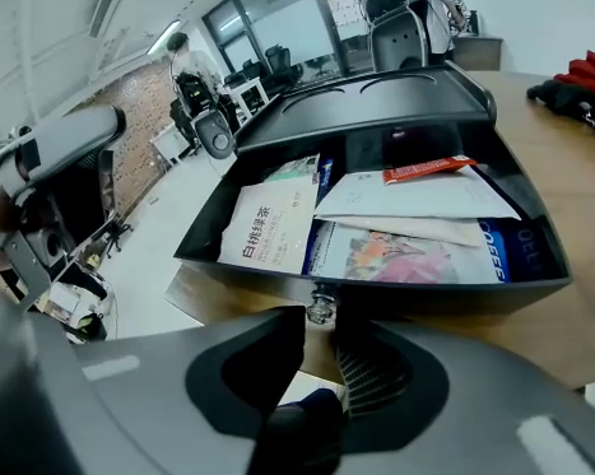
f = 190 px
**The surface at (282, 42) or the surface at (270, 119): which one is nearer the camera?**
surface at (270, 119)

**The surface at (354, 45) or the surface at (261, 73): which one is nearer the camera?**
surface at (354, 45)

**The surface at (258, 140) or the surface at (335, 283): which one is nearer the camera?**
surface at (335, 283)

**How far away from the viewer does the surface at (319, 141) sit? (in meters) Digits only.**
0.167

**distance from the surface at (258, 140) to the surface at (354, 45)? (in meters) Digits only.**
4.075

**Please estimate how far the surface at (335, 283) lies from the surface at (282, 42). (in meters) Digits only.**
4.544

